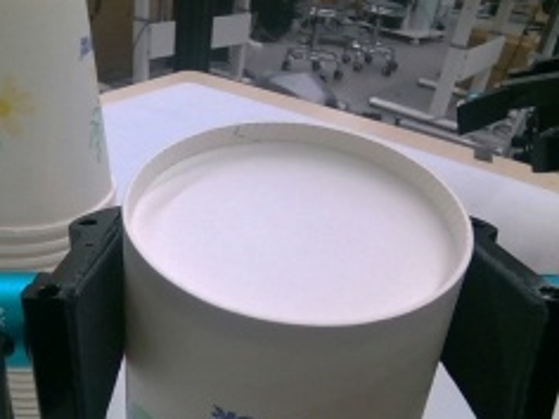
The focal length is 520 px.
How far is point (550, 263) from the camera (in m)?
0.400
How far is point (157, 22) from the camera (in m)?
2.282
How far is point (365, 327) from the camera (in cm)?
7.2
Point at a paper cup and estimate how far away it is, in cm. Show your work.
Location: (297, 233)
Edge pixels: (129, 324), (446, 324)
Size in the image = 446 - 129 = 317 px
Real size ~ 5.2 cm
Depth = focal length * real size / size in the image = 520 * 5.2 / 317 = 8.5 cm
